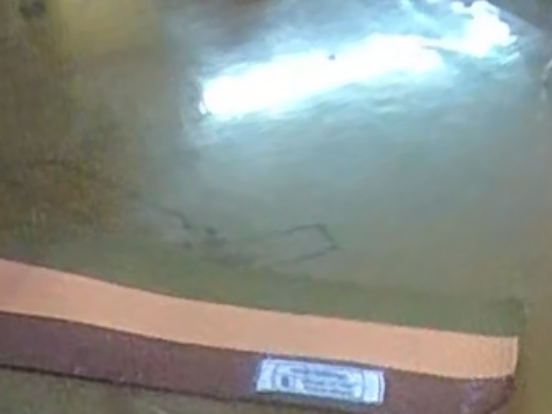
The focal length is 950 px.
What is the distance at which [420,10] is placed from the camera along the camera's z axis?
0.748 m

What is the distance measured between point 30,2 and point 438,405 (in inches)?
20.14

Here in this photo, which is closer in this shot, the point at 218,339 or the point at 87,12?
the point at 218,339

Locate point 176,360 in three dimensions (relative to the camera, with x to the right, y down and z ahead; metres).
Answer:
(-0.046, 0.071, 0.444)

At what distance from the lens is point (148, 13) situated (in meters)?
0.804

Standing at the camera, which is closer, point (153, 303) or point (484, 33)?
point (153, 303)

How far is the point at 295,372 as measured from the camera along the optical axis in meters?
0.430

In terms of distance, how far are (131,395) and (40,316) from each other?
68 mm

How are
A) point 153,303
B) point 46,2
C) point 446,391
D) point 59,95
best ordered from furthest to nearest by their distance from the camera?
point 59,95
point 46,2
point 153,303
point 446,391

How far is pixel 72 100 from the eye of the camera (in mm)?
815

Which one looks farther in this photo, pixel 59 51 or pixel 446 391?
pixel 59 51

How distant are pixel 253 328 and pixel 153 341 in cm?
4.8

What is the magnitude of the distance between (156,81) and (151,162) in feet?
0.278

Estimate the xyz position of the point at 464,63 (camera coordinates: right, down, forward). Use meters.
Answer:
(0.160, -0.122, 0.805)

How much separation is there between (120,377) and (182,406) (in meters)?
0.034

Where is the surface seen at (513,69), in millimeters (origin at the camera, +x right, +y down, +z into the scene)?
(197, -114, 788)

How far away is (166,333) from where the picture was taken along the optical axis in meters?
0.458

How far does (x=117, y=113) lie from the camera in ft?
2.598

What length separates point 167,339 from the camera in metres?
0.455

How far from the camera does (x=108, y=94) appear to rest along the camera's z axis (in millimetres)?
818

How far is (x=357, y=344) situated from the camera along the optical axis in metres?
0.441

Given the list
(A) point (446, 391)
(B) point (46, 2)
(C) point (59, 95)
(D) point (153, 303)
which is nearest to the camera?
(A) point (446, 391)

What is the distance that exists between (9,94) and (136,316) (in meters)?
0.452
